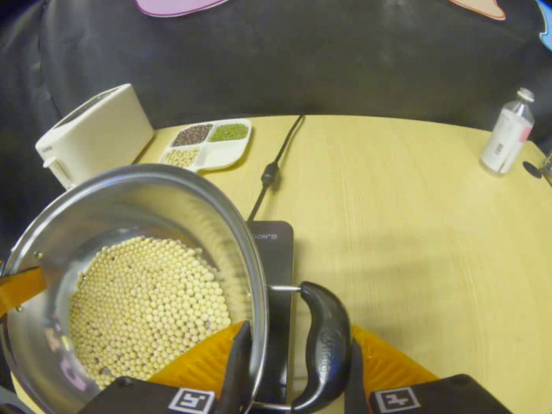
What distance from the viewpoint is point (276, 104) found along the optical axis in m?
0.476

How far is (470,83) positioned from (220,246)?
578 mm

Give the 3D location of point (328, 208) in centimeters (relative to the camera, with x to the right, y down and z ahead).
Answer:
(6.8, 0.1, 32.2)

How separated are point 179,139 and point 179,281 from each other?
1.111 ft

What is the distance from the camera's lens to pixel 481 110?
1.292ft

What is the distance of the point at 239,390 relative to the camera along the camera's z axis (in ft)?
0.239

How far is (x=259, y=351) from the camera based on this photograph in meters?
0.102

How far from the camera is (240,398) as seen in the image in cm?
6.9

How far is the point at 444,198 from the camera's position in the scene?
1.013 ft

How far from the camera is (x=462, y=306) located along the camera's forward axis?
20.1cm

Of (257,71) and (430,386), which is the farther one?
(257,71)

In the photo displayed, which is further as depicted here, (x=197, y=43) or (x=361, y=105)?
(x=361, y=105)

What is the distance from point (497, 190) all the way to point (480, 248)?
0.517ft

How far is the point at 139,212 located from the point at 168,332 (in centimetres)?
12.6

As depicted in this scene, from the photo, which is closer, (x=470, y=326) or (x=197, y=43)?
(x=470, y=326)

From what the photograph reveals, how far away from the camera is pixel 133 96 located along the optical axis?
0.377 meters

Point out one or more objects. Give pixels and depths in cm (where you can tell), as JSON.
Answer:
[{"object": "cooktop", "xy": [270, 251], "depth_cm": 22.1}, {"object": "pot", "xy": [125, 204], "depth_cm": 20.8}, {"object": "small bottle", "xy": [508, 132]}]

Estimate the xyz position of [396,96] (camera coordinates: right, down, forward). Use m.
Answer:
(0.239, -0.262, 0.429)
